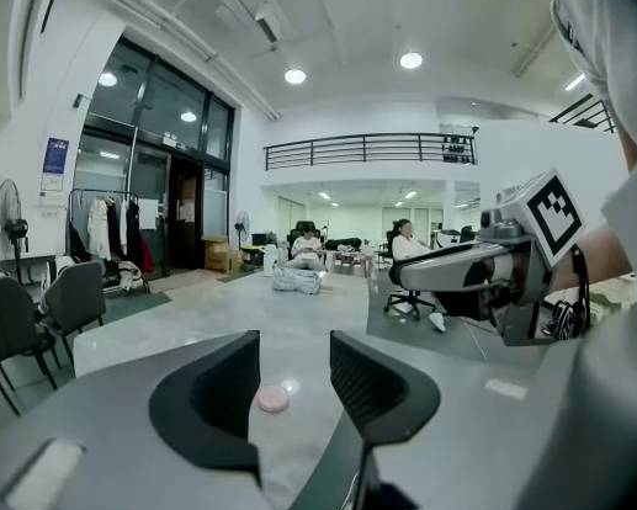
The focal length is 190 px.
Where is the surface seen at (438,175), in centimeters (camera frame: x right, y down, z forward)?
(311.9, -197.8, 416.2)

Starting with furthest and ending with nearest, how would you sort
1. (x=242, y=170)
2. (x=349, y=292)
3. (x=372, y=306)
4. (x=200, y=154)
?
(x=242, y=170)
(x=200, y=154)
(x=372, y=306)
(x=349, y=292)

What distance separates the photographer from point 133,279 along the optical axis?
1893 millimetres

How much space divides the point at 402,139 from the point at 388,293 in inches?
162.43

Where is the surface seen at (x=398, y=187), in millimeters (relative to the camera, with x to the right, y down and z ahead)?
(2411, -1958, 5151)

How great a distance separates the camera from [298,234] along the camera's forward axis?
318.7 centimetres

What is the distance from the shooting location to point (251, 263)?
4254 millimetres

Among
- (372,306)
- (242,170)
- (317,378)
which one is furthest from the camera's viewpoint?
(242,170)

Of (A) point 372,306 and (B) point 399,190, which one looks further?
(B) point 399,190

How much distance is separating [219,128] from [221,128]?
0.053 metres

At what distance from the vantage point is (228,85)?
3.261 m

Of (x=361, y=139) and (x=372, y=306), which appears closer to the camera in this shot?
(x=372, y=306)

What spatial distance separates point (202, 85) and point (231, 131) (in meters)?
1.449

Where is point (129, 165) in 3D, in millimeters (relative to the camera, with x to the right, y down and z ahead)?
(-3030, -1427, 1901)

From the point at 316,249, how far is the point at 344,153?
3.417m

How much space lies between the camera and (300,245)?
9.628ft

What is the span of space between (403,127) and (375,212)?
3.187 m

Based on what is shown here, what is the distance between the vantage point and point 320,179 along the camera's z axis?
4.941m

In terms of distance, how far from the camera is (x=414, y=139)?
4268 mm

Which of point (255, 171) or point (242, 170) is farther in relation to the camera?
point (255, 171)

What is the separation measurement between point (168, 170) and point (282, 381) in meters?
4.073

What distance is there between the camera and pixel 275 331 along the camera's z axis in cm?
49.4

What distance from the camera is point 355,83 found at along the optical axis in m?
3.959
